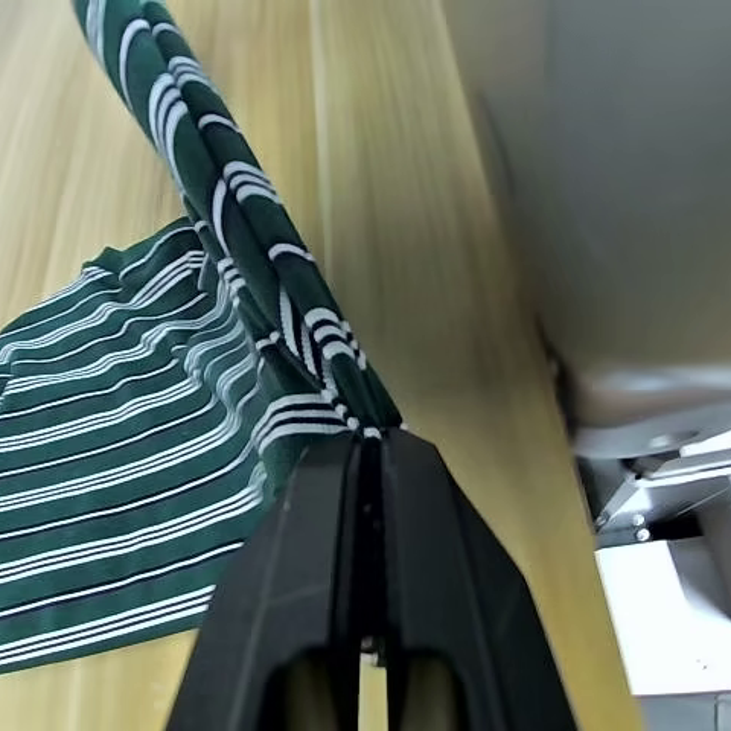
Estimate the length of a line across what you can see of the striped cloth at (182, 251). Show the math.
True size ≈ 21.9 cm
Endpoints: (182, 37), (182, 629)
Size in pixels = 629 - 37 = 592 px
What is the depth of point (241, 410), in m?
0.21
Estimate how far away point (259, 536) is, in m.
0.07
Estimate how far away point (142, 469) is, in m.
0.24
